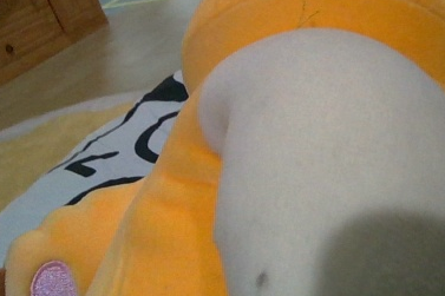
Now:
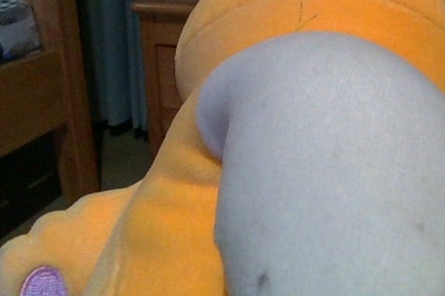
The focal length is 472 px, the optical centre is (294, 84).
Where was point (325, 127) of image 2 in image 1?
moved
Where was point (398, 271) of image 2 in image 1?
moved
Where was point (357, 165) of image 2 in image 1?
moved
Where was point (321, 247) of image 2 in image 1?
moved
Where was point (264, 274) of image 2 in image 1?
moved
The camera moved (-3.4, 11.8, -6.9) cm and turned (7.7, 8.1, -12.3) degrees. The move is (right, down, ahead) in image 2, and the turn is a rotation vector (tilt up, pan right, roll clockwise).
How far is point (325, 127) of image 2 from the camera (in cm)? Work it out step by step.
Same point in image 1: it moved, so can't triangulate
Depth by eye ~ 7.0 cm
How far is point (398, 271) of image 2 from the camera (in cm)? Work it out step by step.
Same point in image 1: it moved, so can't triangulate
Depth by eye ~ 6.5 cm
